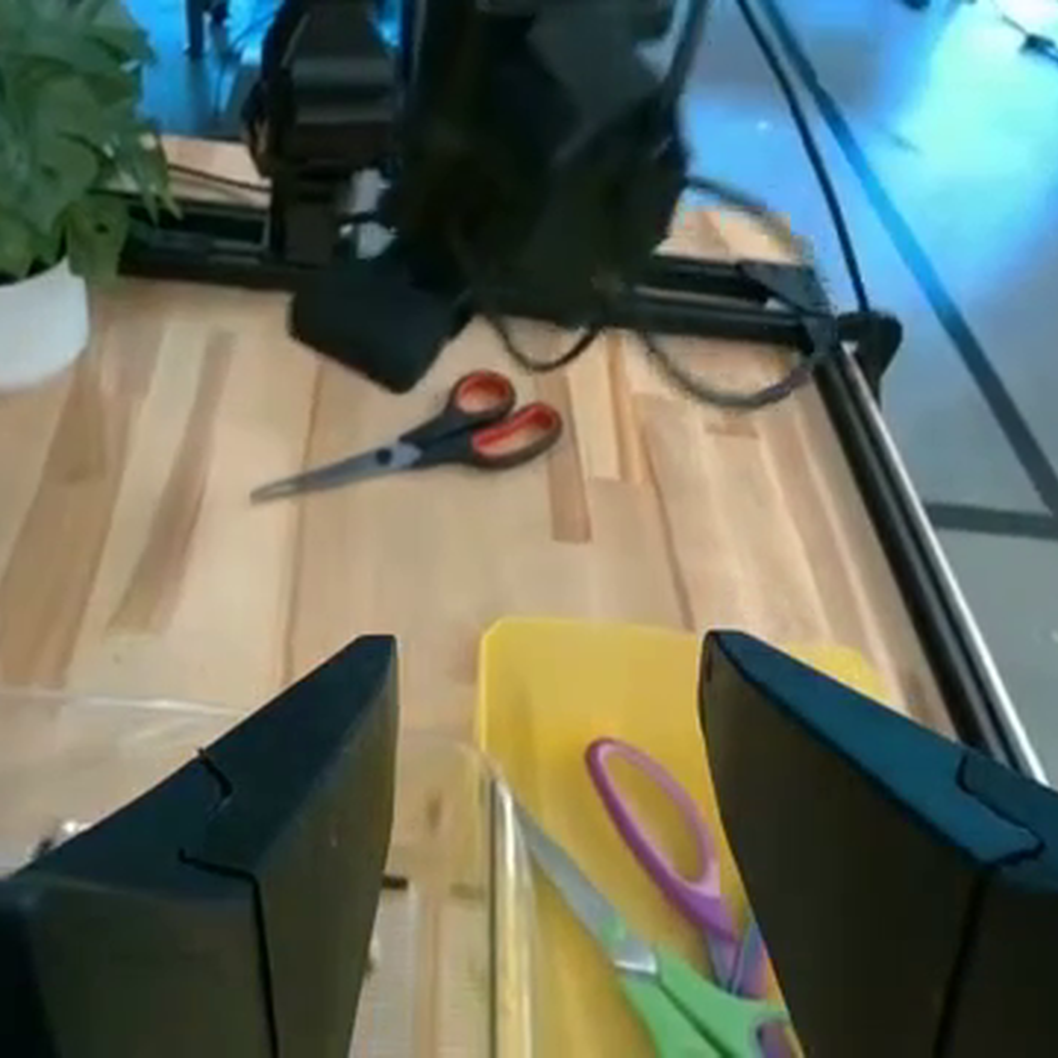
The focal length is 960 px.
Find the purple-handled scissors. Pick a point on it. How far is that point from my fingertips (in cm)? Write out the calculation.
Where the fingertips would meet: at (574, 687), depth ≈ 10.9 cm
Purple-handled scissors: at (697, 897), depth ≈ 41.2 cm
Ahead = object depth - fingertip depth = 41.2 - 10.9 = 30.3 cm
Right of the fingertips ≈ 8.3 cm
Down from the fingertips ≈ 14.3 cm
Distance = √(ahead² + right² + down²) = √(30.3² + 8.3² + 14.3²) = 34.5 cm
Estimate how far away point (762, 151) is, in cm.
289.3
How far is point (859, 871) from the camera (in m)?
0.07
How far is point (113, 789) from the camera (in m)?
0.41
